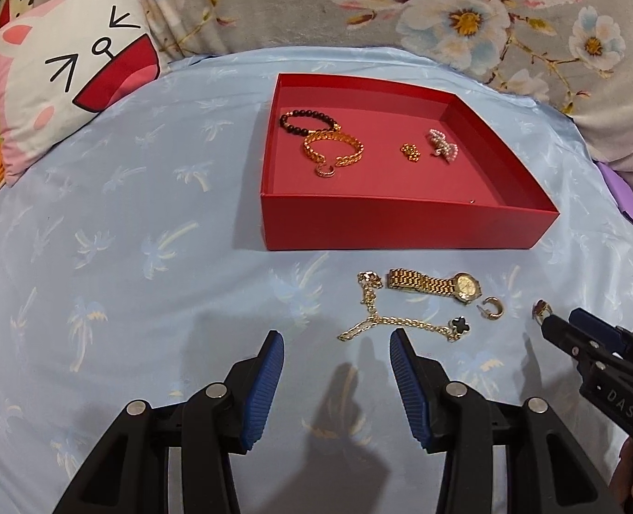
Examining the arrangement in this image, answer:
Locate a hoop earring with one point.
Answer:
[492, 308]

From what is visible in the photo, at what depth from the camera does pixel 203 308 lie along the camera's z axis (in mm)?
162

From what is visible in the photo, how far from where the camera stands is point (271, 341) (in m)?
0.110

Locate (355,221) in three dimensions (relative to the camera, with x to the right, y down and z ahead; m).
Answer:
(0.024, -0.022, 0.173)

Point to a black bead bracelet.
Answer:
(307, 121)

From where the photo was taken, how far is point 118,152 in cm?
26.4

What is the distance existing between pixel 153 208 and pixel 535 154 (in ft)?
1.634

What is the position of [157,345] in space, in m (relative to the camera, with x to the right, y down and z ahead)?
(-0.095, 0.052, 0.144)

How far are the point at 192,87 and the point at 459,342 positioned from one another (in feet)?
1.543

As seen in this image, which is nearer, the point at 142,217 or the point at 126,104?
the point at 142,217

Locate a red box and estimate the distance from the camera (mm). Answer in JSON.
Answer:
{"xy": [404, 230], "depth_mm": 182}

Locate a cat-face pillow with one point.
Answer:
(67,73)

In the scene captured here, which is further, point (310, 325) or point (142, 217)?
point (142, 217)

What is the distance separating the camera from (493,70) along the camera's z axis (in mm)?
416

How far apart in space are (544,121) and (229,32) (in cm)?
65.5

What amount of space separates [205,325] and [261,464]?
85 mm

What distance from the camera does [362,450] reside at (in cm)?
12.0

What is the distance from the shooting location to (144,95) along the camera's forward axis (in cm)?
34.8

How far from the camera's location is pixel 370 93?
12.54 inches

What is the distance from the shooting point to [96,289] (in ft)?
0.525

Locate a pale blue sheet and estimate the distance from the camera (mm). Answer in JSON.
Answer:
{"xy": [104, 248], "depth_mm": 181}

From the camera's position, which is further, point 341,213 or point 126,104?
point 126,104

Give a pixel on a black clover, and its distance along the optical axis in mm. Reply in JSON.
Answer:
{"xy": [400, 320], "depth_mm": 167}
